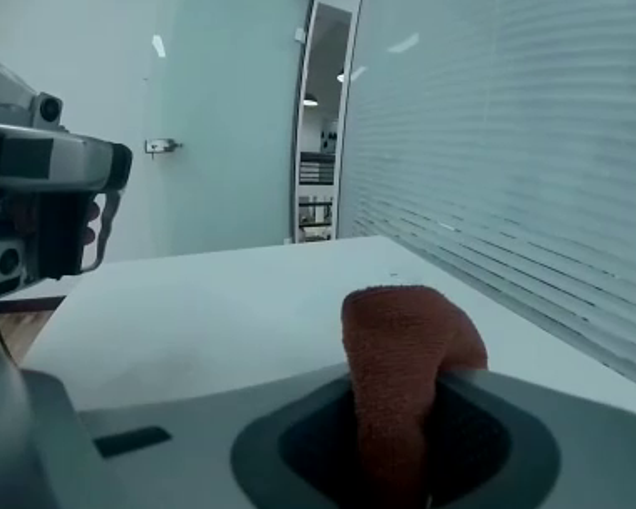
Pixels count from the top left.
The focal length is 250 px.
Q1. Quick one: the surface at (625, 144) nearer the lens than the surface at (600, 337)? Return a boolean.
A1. true

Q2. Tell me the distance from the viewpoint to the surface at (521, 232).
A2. 27.6 centimetres

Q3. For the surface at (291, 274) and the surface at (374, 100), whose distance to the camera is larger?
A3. the surface at (374, 100)

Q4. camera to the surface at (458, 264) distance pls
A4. 40.5 centimetres

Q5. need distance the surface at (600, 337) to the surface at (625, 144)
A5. 24.1 centimetres

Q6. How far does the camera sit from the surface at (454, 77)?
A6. 34.5 centimetres

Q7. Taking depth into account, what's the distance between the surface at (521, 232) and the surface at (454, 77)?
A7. 31.0 centimetres

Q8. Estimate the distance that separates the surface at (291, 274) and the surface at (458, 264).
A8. 29.3 centimetres

